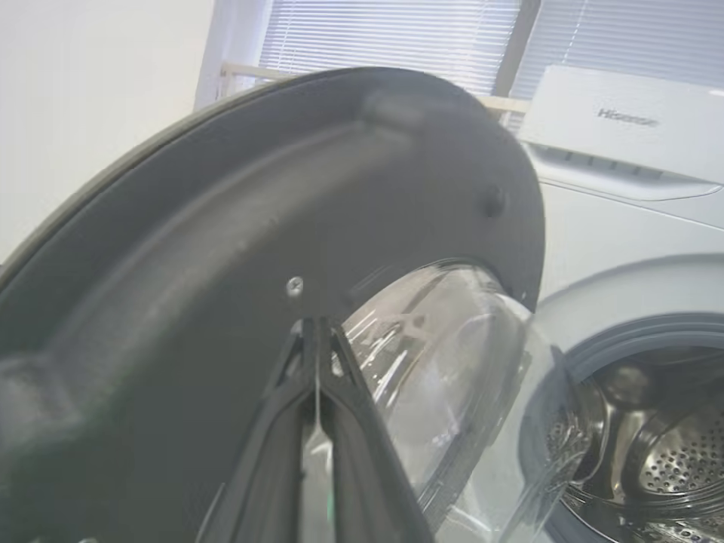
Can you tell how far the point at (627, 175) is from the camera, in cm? 38.5 cm
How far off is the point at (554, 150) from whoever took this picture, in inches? 16.2 in
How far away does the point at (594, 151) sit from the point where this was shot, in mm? 393 mm
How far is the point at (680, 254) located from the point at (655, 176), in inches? 3.1 in
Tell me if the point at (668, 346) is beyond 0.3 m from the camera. Yes
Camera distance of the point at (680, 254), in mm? 374 mm
